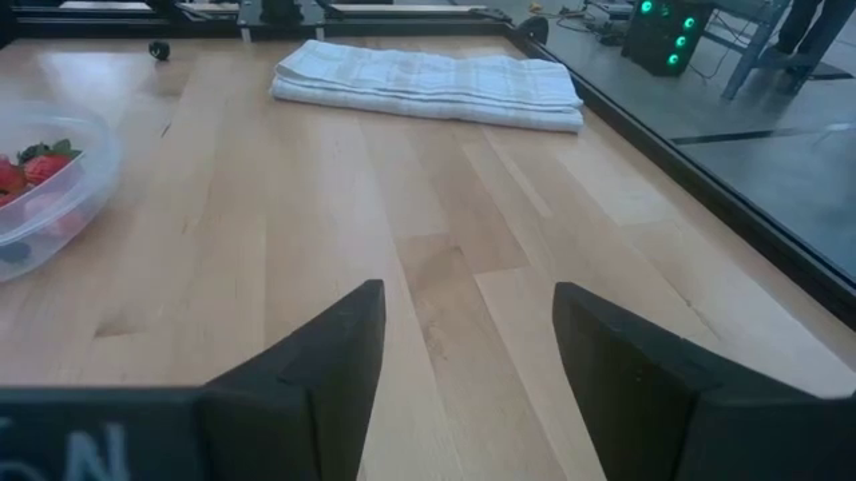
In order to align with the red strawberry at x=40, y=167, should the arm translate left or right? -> left
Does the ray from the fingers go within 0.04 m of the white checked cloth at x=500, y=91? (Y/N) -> N
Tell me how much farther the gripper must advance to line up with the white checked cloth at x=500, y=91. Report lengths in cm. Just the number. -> 43.7
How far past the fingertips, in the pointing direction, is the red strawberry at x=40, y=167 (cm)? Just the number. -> 19.9
